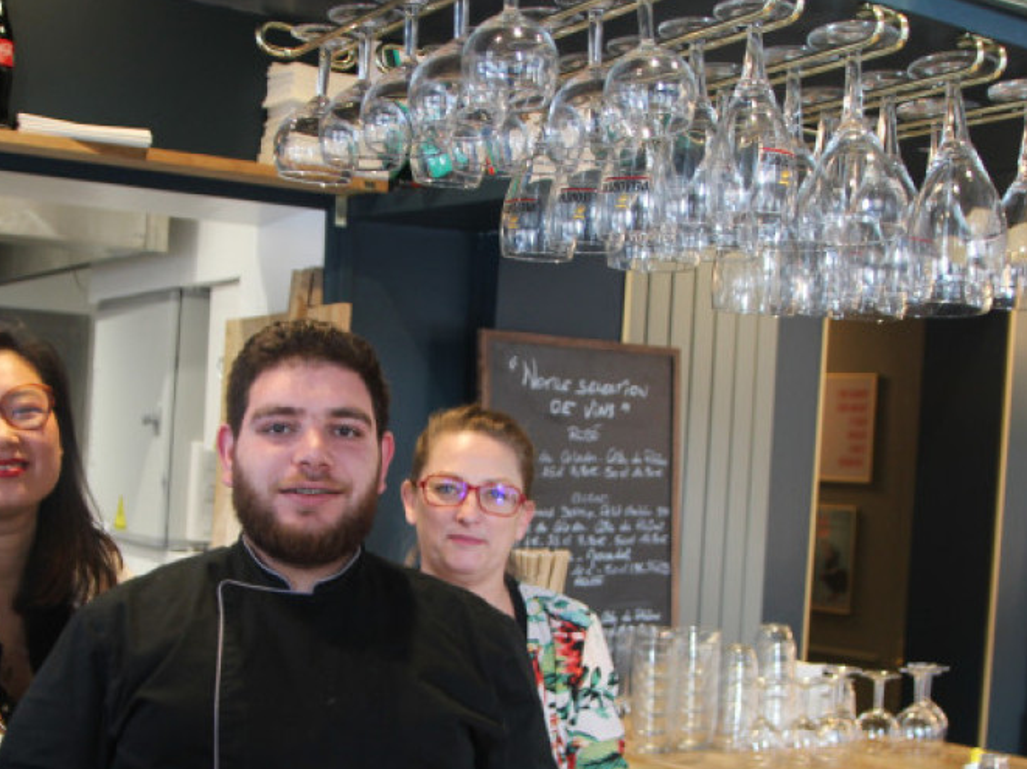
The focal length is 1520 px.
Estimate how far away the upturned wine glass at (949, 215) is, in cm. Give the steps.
Edges: (954, 85), (954, 318)
Physical size ≈ 35.4 cm
Apparent size = 318 - 85 = 233 px
Distance = focal length · physical size / apparent size = 1520 · 35.4 / 233 = 230.9 cm
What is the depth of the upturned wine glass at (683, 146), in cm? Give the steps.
Edges: (697, 45), (681, 270)
Physical size ≈ 31.9 cm
Apparent size = √((697 - 681)² + (270 - 45)²) = 226 px
Distance = focal length · physical size / apparent size = 1520 · 31.9 / 226 = 214.5 cm
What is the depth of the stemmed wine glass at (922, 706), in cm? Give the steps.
Edges: (922, 662), (922, 740)
Physical size ≈ 18.6 cm
Apparent size = 740 - 662 = 78 px
Distance = focal length · physical size / apparent size = 1520 · 18.6 / 78 = 362.5 cm
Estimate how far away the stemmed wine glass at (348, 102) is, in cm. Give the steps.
Edges: (344, 5), (350, 174)
Physical size ≈ 24.3 cm
Apparent size = √((350 - 344)² + (174 - 5)²) = 169 px
Distance = focal length · physical size / apparent size = 1520 · 24.3 / 169 = 218.6 cm
